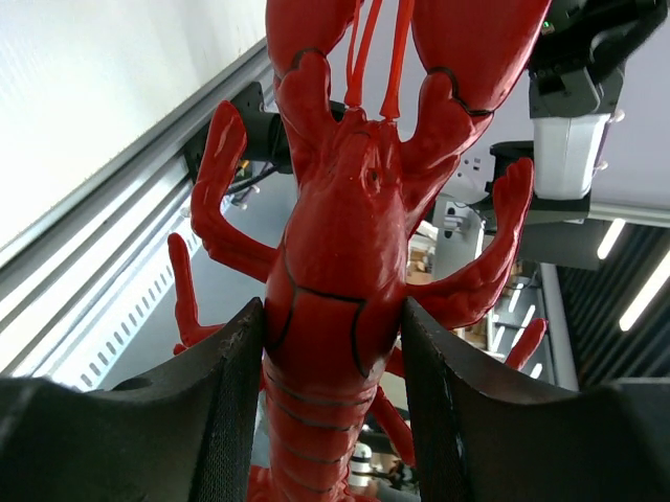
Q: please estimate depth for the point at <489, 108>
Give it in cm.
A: 12.5
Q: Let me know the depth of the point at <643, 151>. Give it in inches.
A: 30.8
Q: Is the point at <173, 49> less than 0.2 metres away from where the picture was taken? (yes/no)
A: No.
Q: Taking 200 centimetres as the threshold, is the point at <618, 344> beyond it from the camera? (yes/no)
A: Yes.
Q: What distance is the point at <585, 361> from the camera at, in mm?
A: 3961
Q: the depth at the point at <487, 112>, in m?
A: 0.126
